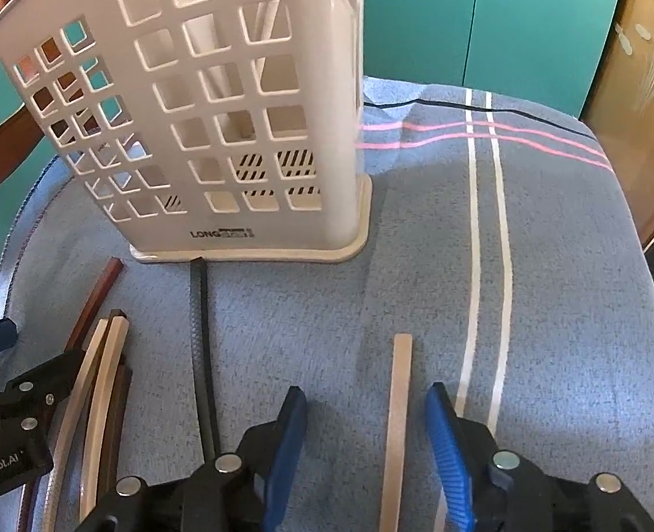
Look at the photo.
white lattice holder pixel: (x=190, y=106)
pale stick (x, y): (x=396, y=439)
